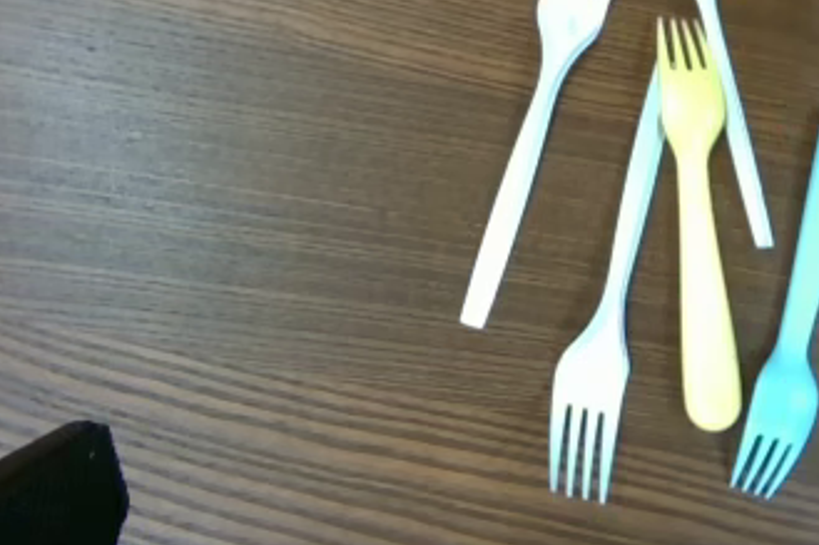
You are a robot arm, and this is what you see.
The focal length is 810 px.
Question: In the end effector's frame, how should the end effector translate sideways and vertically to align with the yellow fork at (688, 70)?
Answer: Right 7.1 cm; down 3.0 cm.

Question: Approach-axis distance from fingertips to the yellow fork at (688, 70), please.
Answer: 23.1 cm.

